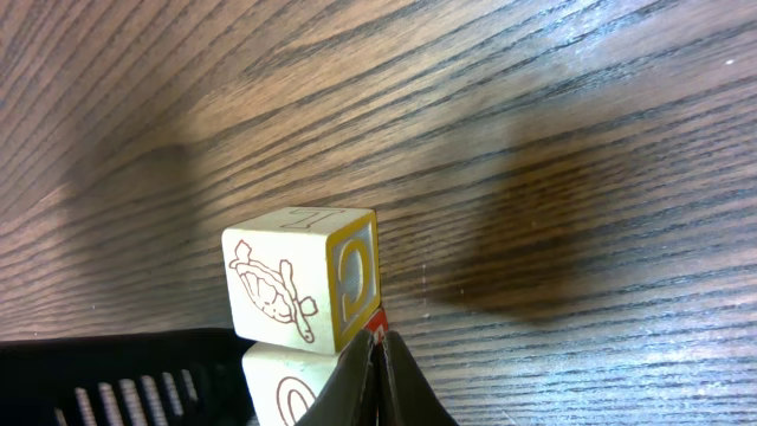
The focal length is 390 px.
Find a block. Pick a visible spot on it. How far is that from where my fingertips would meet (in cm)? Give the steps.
Where the fingertips would meet: pixel (374, 352), depth ~ 9.5 cm
Block: pixel (301, 252), depth ~ 8.7 cm
Ahead = object depth - fingertip depth = 8.7 - 9.5 = -0.8 cm
Right of the fingertips ~ -1.7 cm
Down from the fingertips ~ -2.6 cm
Straight-line distance = sqrt(ahead**2 + right**2 + down**2) = sqrt((-0.8)**2 + (-1.7)**2 + (-2.6)**2) = 3.2 cm
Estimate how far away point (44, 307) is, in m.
0.19
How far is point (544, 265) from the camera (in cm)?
9.6
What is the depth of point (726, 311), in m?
0.08
